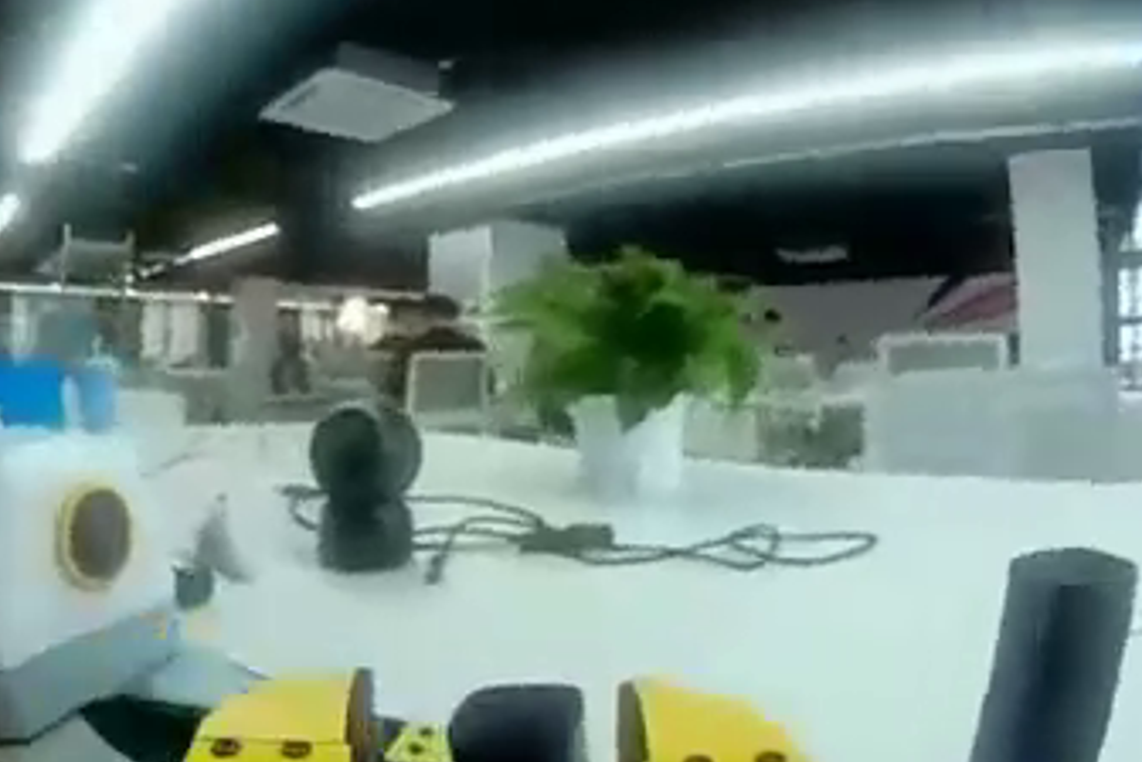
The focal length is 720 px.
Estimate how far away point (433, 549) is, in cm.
60.5
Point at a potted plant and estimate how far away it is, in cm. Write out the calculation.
Pixel: (633, 338)
Endpoints: (558, 413), (729, 290)
Apparent size = √((729 − 558)² + (413 − 290)²) = 211 px
Actual size ≈ 26.0 cm
Depth = focal length × actual size / apparent size = 720 × 26.0 / 211 = 88.7 cm
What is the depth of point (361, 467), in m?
0.56
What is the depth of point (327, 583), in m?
0.51
